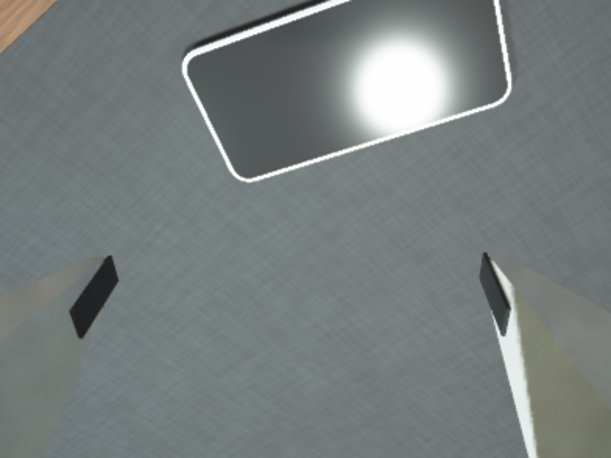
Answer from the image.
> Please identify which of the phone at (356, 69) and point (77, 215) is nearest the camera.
The phone at (356, 69).
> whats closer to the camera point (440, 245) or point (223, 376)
Point (440, 245).
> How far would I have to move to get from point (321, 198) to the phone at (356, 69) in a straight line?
0.074 metres.
